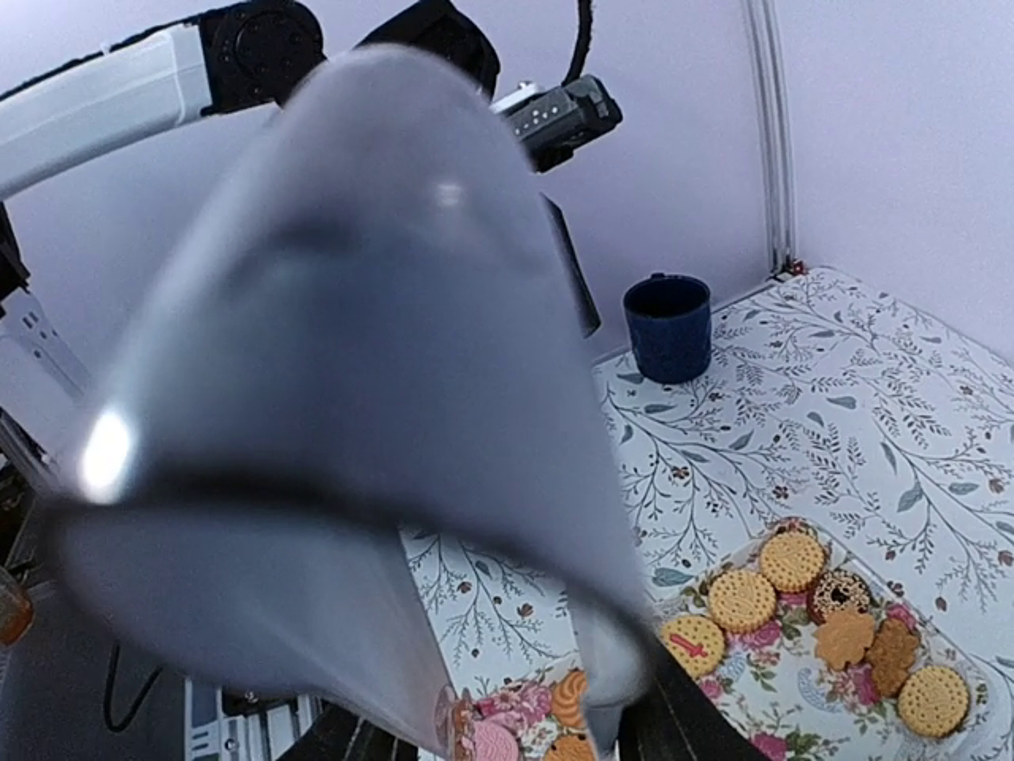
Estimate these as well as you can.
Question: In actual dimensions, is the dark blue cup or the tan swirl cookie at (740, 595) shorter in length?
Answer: the tan swirl cookie

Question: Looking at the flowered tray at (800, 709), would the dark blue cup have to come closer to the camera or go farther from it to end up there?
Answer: closer

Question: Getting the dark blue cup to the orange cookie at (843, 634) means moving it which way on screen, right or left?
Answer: right

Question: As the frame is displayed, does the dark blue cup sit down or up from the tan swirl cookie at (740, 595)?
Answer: up

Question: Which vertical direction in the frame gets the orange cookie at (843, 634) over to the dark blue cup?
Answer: up

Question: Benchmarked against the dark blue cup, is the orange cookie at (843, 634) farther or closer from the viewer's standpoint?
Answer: closer

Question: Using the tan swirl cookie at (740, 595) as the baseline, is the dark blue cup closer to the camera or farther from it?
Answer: farther

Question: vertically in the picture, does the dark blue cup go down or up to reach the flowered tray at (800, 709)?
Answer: down

